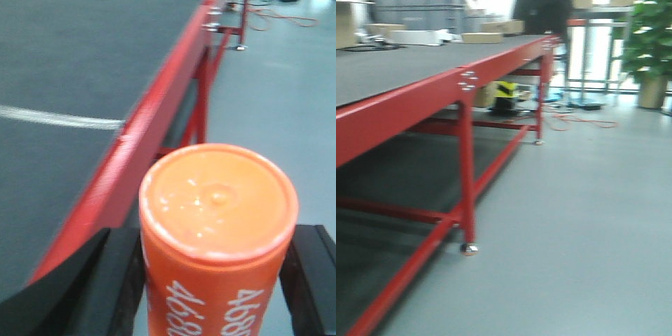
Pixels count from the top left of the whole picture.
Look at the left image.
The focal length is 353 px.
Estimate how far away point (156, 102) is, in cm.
67.1
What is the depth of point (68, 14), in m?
0.912
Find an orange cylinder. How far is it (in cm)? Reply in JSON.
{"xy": [218, 236], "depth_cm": 9.1}
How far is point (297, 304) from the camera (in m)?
0.094
